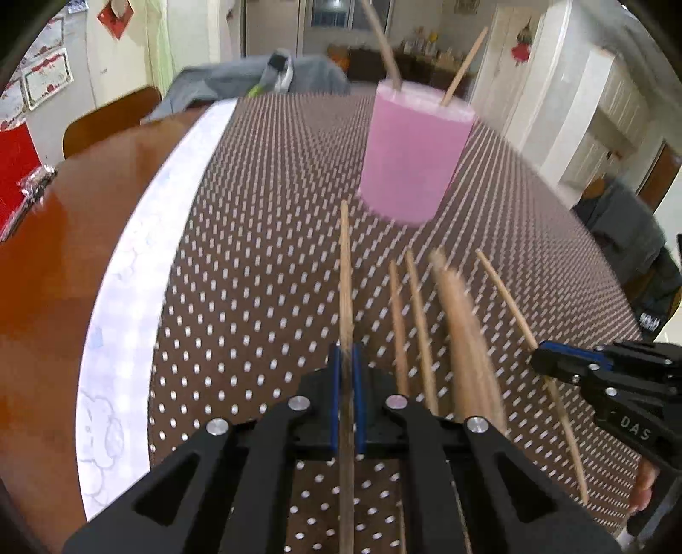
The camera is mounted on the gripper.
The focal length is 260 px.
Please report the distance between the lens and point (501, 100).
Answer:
85.6 inches.
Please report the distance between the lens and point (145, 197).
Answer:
8.2 inches.
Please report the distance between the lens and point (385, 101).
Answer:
5.9 inches.
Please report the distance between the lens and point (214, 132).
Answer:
11.8 inches.
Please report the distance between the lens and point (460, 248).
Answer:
8.2 inches.
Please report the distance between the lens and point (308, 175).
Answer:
9.5 inches.
